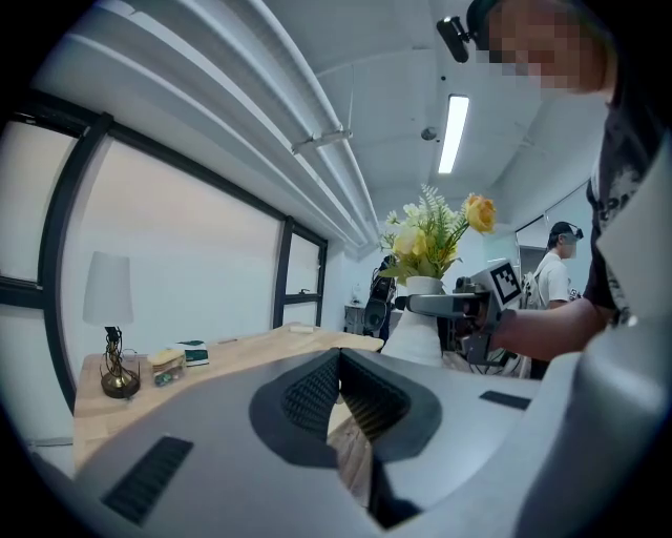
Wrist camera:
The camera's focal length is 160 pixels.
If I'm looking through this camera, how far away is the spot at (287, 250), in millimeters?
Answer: ~1607 millimeters.
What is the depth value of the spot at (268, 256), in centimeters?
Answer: ~147.4 centimeters.
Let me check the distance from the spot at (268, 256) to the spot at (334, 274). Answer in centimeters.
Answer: ~109.8 centimeters.
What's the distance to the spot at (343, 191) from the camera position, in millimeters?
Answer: ~1422 millimeters.
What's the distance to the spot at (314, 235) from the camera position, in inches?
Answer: ~82.4 inches.
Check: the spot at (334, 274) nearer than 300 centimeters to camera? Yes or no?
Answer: Yes.
